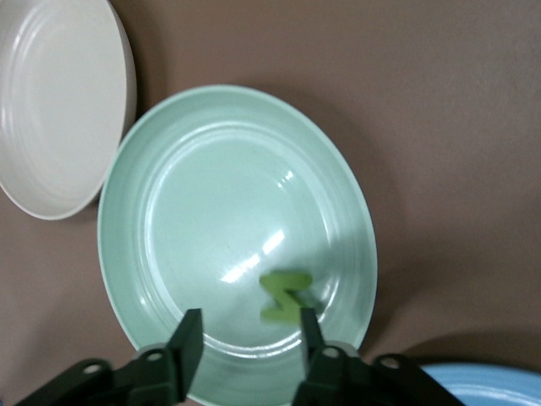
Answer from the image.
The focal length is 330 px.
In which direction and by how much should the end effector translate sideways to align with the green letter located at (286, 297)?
About 1.9 cm right, I think.
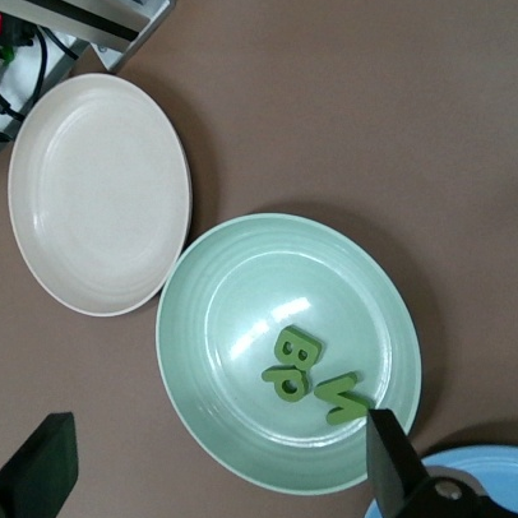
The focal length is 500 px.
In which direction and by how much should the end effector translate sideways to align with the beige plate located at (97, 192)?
About 12.4 cm left, I think.
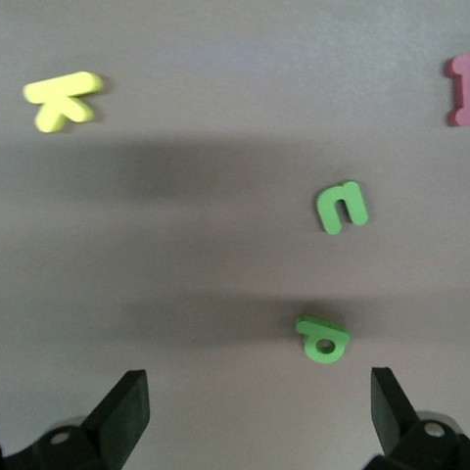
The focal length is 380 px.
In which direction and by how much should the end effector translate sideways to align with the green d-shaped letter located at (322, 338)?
About 3.3 cm right, I think.
